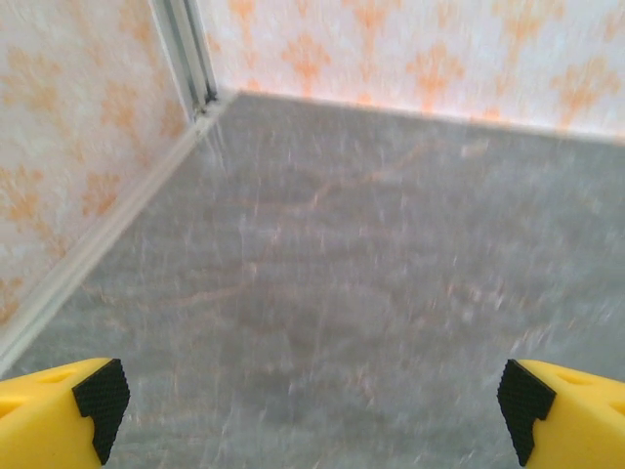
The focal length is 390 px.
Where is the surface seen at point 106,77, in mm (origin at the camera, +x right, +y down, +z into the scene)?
(-194, -152, 368)

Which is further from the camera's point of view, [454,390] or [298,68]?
[298,68]

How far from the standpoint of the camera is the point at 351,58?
1.369 feet

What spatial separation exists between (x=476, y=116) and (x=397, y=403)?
32.4cm

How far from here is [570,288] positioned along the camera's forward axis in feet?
0.867

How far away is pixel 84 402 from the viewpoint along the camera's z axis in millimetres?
78

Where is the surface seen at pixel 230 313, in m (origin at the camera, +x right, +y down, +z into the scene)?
(-0.054, 0.054, 0.268)

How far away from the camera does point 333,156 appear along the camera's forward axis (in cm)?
37.5

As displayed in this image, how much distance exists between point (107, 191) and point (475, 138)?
0.381 m

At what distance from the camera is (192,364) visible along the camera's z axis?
9.64 inches

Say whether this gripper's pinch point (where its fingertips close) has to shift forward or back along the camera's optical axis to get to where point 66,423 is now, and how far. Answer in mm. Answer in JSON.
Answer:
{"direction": "back", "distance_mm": 21}

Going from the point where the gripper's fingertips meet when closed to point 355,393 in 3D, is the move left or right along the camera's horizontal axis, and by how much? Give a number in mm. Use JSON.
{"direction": "right", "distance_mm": 27}

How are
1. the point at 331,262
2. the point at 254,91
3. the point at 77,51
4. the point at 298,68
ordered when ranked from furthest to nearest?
the point at 254,91 > the point at 298,68 > the point at 77,51 > the point at 331,262

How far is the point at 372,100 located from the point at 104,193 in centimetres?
31.2

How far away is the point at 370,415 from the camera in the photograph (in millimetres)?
219

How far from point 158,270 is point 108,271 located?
0.132 feet

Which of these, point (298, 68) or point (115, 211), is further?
point (298, 68)

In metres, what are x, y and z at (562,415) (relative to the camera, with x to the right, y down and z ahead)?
(0.049, 0.035, 0.073)

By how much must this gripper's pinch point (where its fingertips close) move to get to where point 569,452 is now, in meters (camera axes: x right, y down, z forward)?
(0.048, 0.006, -0.023)

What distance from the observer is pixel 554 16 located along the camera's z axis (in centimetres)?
33.3

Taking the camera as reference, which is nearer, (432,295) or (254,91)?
(432,295)

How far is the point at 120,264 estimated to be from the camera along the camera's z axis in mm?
302

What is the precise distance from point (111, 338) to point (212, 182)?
0.534 feet

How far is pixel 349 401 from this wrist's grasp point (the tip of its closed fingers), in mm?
147

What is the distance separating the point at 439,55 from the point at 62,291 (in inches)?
15.87

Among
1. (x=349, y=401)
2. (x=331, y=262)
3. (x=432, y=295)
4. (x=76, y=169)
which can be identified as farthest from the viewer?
(x=76, y=169)

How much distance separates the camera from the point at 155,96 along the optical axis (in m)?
0.435
